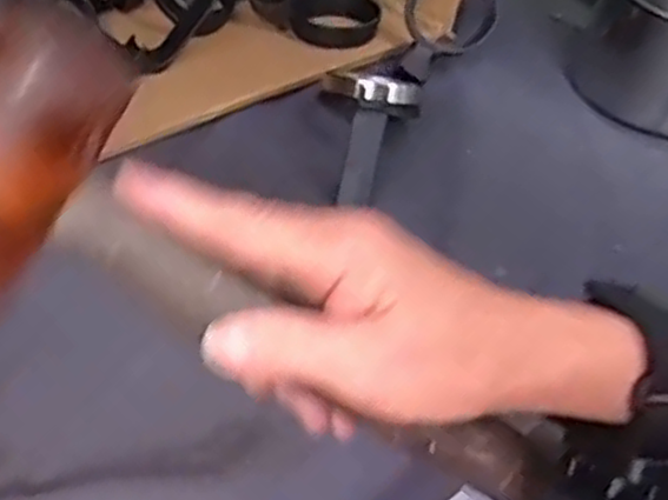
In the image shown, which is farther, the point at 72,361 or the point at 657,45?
the point at 657,45

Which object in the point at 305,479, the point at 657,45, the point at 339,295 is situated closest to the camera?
the point at 339,295

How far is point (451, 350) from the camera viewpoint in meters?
0.279

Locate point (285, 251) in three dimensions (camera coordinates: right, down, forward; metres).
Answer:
(-0.017, 0.000, 0.276)

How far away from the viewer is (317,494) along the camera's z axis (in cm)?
39.4

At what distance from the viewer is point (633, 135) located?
668 mm

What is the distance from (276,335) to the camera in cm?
27.9

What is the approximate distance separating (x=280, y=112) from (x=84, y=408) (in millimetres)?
286

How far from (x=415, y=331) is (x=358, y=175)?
0.984ft

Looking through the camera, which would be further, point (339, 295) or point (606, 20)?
point (606, 20)

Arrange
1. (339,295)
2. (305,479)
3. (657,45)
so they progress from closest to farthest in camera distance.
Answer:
1. (339,295)
2. (305,479)
3. (657,45)

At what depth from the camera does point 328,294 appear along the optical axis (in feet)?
0.921

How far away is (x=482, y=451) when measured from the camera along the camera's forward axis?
0.326m

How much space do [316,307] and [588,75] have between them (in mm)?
488

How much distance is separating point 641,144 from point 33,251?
1.670ft

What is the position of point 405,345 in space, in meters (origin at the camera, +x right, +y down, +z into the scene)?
(0.021, 0.030, 0.275)

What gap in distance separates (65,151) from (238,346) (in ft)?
0.280

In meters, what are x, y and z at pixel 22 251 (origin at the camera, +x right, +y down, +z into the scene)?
(-0.102, 0.000, 0.263)

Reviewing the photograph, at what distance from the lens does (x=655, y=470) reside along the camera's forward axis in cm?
30.3

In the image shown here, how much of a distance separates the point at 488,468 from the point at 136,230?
6.19 inches

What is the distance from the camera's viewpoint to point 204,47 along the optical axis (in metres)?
0.686

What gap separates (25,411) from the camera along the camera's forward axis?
1.353 ft
